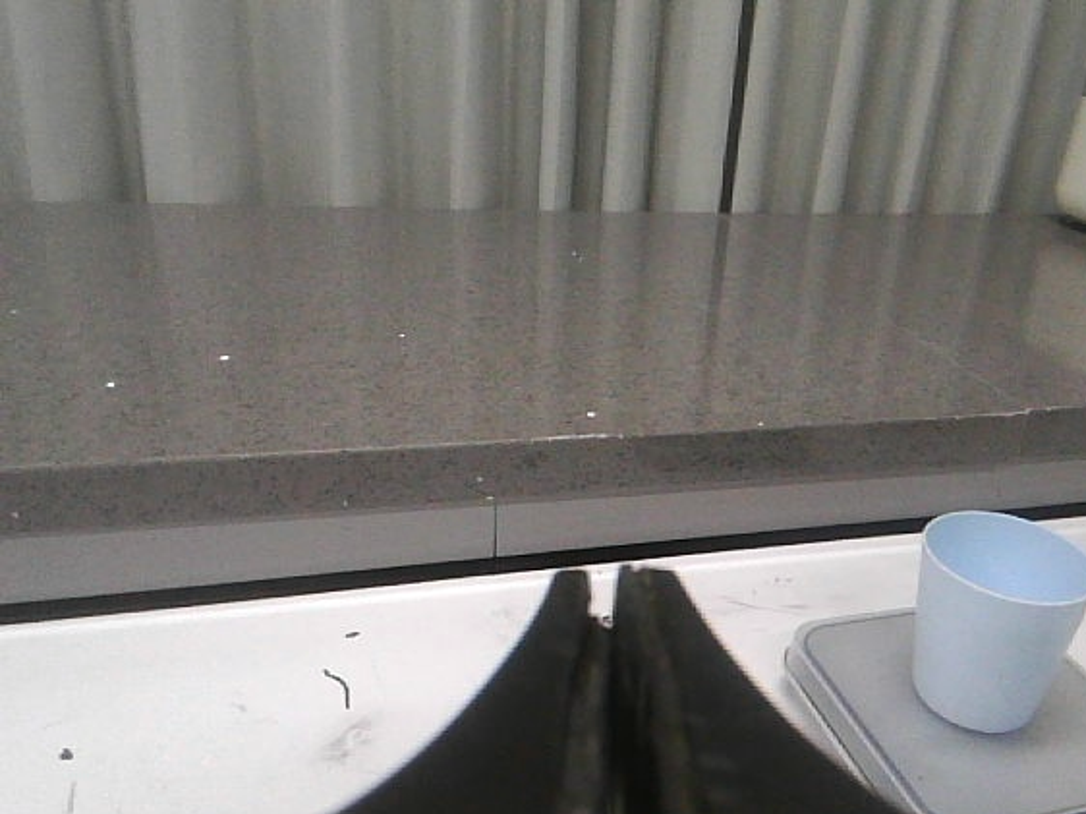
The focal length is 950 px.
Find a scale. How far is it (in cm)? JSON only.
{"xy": [1071, 801], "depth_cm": 41.6}
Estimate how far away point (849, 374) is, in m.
0.710
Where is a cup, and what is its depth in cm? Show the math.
Pixel: (969, 642)
Edge pixels: (938, 713), (1028, 521)
Size in pixels = √((1028 - 938)² + (713 - 521)²) = 212 px
Real size ≈ 10.2 cm
Depth = focal length × real size / size in pixels = 950 × 10.2 / 212 = 45.7 cm
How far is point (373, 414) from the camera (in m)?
0.590
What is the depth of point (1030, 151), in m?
1.316
